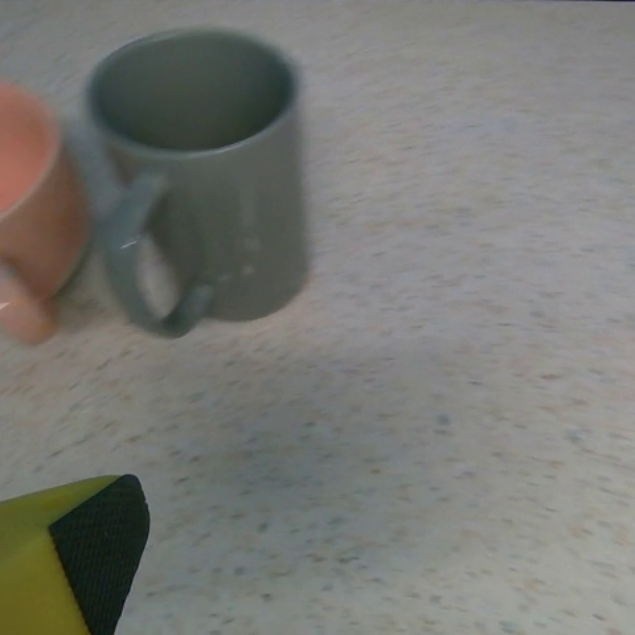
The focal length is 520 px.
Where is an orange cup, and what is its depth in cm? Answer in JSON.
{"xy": [3, 171], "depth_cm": 26.1}
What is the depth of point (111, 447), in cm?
23.2
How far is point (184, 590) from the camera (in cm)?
20.4
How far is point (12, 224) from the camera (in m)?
0.203
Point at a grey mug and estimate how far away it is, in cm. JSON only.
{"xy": [216, 171], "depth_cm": 18.2}
